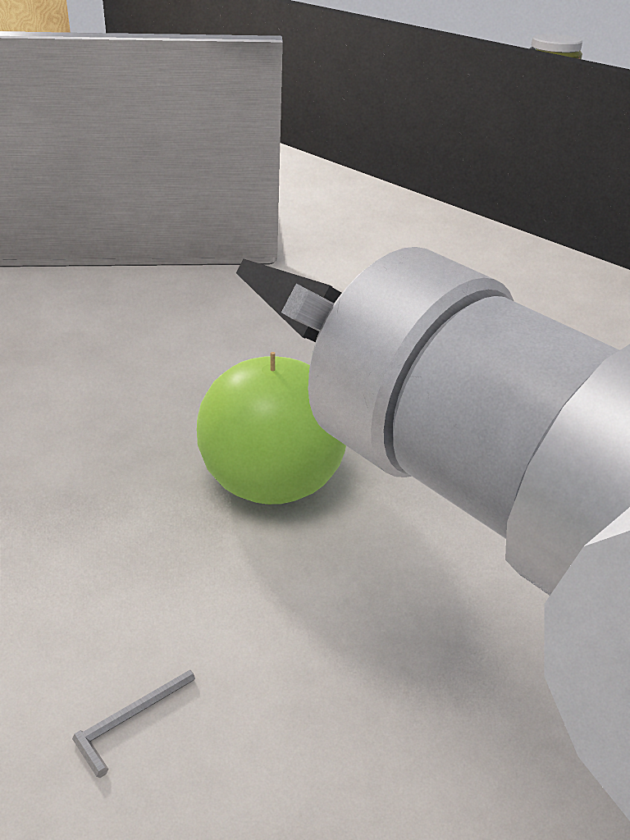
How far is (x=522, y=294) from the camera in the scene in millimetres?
699

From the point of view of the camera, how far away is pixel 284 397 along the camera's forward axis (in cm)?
42.4

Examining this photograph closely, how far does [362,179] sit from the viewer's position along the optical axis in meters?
0.93

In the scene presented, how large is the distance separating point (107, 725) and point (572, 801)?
188 mm

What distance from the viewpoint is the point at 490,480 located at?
21.9 centimetres

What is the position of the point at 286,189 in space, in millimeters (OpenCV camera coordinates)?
(-30, -246, 893)

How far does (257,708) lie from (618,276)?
53.8 cm

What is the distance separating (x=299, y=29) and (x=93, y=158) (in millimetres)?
536

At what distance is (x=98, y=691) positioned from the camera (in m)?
0.36

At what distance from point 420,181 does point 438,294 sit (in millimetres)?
811

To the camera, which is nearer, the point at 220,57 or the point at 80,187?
the point at 220,57

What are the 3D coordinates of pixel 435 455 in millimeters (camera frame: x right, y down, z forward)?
(34, 10, 231)

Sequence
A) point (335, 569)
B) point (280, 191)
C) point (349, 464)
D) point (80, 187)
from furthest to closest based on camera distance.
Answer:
point (280, 191) → point (80, 187) → point (349, 464) → point (335, 569)

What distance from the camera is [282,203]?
0.86m

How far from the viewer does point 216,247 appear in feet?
2.34

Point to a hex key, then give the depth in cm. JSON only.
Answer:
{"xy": [121, 717], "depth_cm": 34.6}

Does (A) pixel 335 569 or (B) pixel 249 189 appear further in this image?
(B) pixel 249 189

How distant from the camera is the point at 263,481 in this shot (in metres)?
0.43
